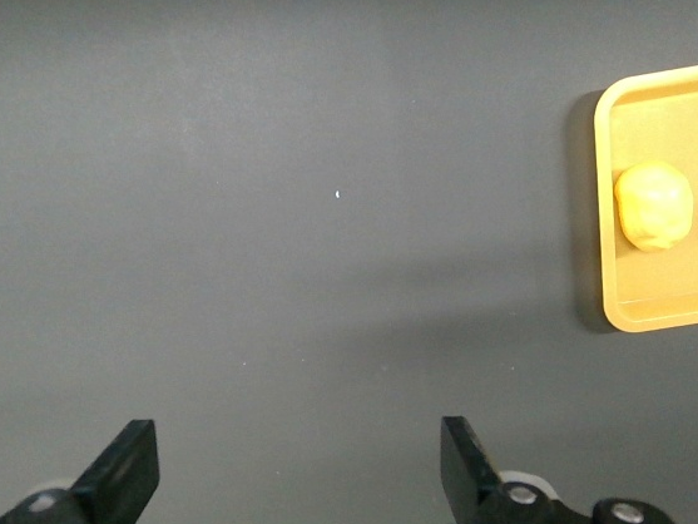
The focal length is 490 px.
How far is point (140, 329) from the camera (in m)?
0.55
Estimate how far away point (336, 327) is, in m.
0.55
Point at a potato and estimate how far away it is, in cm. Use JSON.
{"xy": [653, 207], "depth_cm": 47.6}
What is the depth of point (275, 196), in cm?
51.9
